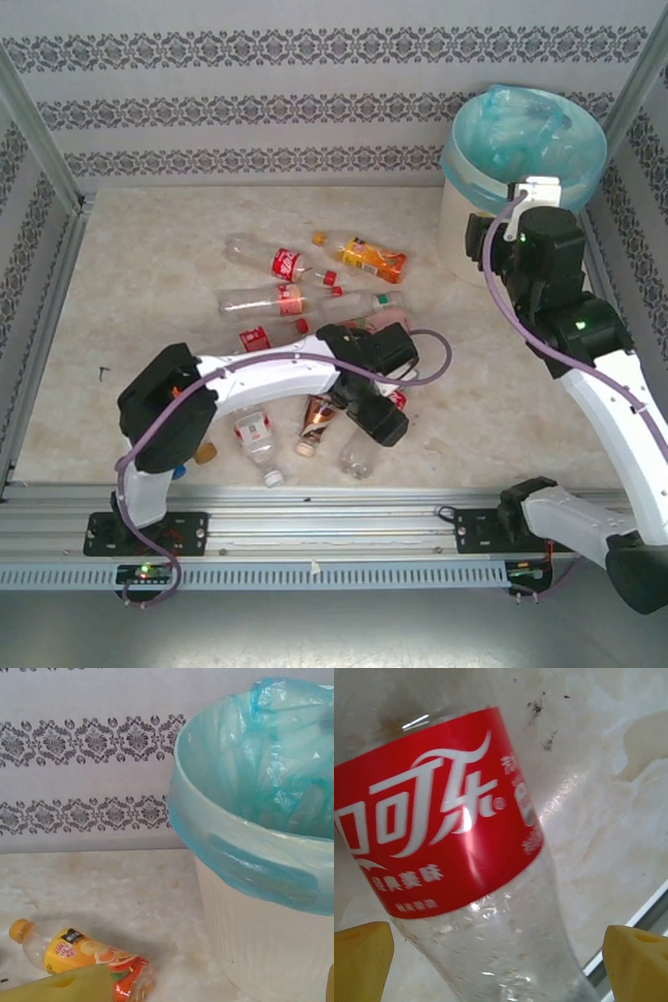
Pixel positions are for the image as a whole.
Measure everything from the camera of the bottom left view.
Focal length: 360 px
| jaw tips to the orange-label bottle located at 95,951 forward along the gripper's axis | 10 in. |
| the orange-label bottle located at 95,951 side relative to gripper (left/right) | Left. |
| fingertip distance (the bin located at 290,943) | 9 in. |
